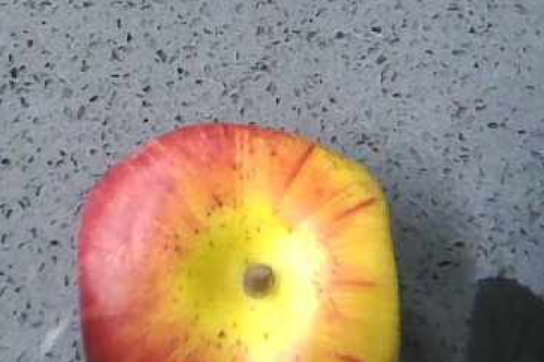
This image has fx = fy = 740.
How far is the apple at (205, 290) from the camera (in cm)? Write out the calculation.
Actual size: about 5.9 cm
Endpoints: (79, 290), (396, 290)
Size in pixels = 396 - 79 = 317 px
Distance from the camera = focal length * actual size / size in pixels = 740 * 5.9 / 317 = 13.8 cm
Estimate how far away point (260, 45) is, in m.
0.211
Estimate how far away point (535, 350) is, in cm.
9.0
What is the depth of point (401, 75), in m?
0.212
